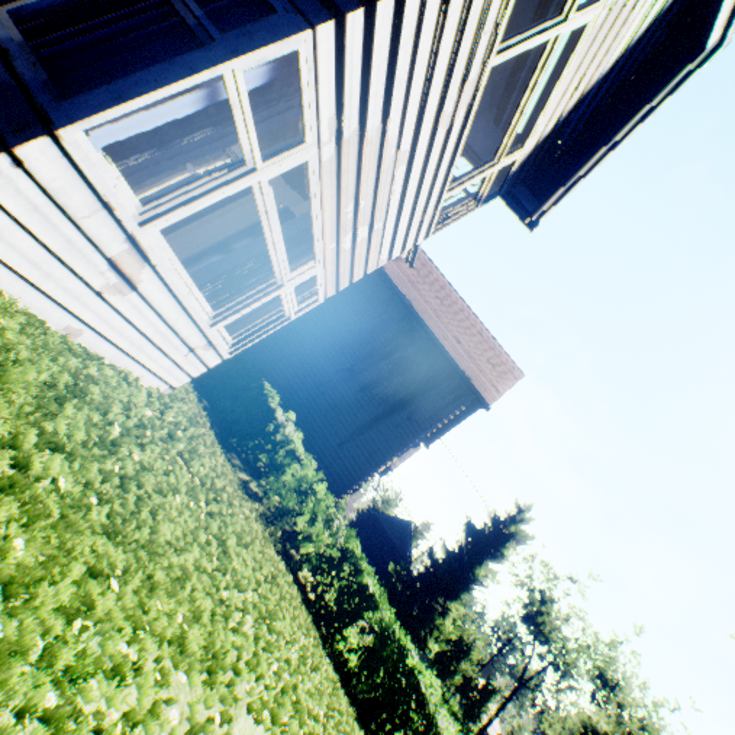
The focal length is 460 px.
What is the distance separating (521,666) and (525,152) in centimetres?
7161

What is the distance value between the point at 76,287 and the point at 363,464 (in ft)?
39.5

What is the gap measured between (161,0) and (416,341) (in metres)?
13.4

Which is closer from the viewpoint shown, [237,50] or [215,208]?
[237,50]

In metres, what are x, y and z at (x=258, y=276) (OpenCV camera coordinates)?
(-1.36, -1.17, 5.84)

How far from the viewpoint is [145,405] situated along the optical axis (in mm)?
5178

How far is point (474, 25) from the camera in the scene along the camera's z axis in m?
3.61

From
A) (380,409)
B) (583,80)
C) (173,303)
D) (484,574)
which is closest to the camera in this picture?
(173,303)

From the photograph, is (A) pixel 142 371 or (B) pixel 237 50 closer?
(B) pixel 237 50

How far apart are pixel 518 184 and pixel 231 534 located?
23.5 ft

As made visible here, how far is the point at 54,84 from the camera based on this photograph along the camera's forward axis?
9.37ft

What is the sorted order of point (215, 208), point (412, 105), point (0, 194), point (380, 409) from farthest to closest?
point (380, 409), point (215, 208), point (412, 105), point (0, 194)

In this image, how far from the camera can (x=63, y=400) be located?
309cm

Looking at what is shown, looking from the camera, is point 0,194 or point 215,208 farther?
point 215,208

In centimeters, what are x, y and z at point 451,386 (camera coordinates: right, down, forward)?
(287, 58, 1572)

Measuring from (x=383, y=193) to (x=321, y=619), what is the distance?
8851mm

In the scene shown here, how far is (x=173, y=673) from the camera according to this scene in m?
3.16

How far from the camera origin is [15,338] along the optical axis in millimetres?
2977

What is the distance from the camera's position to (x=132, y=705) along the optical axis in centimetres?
260

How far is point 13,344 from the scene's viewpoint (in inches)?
111

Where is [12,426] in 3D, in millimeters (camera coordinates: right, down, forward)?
(-1779, 287, 2422)

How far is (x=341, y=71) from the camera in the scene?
127 inches

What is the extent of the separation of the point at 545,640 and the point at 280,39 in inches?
2549
